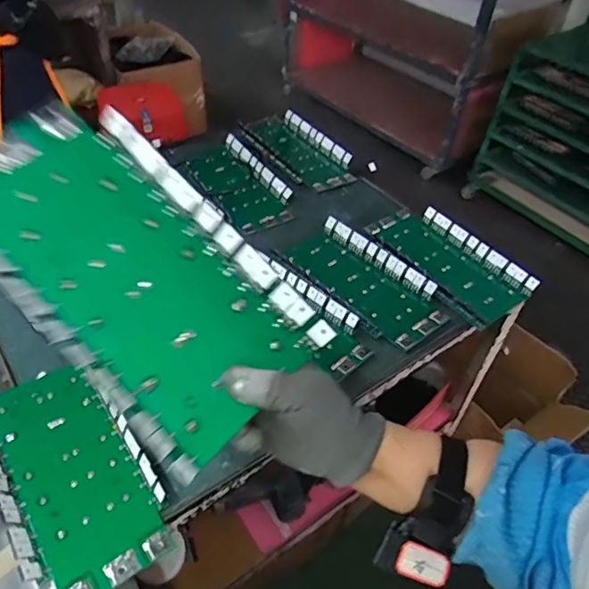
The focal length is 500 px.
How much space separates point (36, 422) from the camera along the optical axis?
616mm

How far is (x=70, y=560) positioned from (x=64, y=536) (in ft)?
0.086

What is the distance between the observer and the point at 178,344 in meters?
0.378

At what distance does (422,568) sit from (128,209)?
35.4 cm

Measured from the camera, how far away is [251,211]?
96.9 centimetres

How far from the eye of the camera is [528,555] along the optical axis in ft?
1.123

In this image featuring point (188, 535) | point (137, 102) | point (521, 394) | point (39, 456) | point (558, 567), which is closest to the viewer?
point (558, 567)

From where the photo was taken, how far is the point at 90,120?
2.005 metres

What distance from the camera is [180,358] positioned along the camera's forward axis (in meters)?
0.377

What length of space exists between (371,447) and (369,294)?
0.454 metres

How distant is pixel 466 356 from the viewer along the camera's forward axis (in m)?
1.063

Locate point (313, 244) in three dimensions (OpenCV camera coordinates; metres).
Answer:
(0.035, -0.091, 0.907)

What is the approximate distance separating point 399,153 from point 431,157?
180 mm

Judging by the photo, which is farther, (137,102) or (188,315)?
(137,102)

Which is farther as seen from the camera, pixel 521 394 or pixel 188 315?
pixel 521 394

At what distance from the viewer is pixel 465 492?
0.371 meters

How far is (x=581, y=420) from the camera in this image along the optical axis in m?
1.280

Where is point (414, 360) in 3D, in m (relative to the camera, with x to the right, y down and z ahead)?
(0.179, 0.099, 0.751)

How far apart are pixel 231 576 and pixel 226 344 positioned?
684 mm

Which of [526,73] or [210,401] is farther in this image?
[526,73]

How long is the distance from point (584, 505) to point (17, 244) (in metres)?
0.419

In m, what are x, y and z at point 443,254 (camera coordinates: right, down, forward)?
(0.270, -0.072, 0.915)

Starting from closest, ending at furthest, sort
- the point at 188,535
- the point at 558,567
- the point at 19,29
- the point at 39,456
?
the point at 558,567 < the point at 39,456 < the point at 188,535 < the point at 19,29
